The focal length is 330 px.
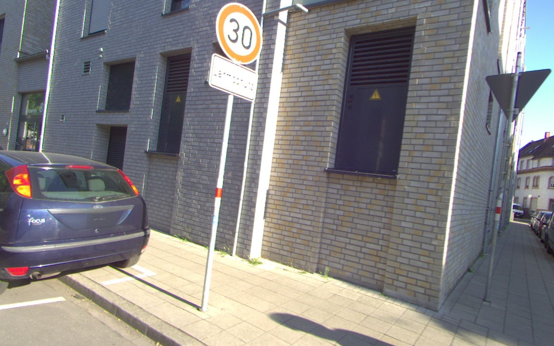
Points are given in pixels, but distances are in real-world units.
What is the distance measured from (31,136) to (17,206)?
1289 centimetres

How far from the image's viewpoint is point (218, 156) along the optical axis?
21.0 feet

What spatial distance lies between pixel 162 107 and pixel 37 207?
4965 mm

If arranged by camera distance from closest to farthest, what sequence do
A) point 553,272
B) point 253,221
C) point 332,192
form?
1. point 332,192
2. point 253,221
3. point 553,272

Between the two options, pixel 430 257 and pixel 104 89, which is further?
pixel 104 89

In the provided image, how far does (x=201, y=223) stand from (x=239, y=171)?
1336 millimetres

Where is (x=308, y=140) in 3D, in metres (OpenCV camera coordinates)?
(0.54, -0.53, 5.63)

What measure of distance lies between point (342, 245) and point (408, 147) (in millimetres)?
1754

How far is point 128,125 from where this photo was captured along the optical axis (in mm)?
8350

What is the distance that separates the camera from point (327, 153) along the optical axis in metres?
5.39

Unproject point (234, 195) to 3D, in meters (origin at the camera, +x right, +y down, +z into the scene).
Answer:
(-0.78, 0.39, 6.09)

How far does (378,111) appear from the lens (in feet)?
16.9

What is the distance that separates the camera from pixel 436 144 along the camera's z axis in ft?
14.4

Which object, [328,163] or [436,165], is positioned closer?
[436,165]

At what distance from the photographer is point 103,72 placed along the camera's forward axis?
9423 millimetres

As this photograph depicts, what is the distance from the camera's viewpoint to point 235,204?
6.07 meters

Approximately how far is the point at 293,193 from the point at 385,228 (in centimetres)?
167

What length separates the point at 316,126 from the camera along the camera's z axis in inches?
219

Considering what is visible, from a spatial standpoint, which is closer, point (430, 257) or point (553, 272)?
point (430, 257)

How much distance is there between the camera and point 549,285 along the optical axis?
21.2 ft

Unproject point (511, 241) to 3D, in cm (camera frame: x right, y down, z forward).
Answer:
(1013, 286, 1371)

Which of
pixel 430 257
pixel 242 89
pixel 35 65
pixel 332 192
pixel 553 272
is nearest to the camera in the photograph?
pixel 242 89

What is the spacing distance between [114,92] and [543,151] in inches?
2629
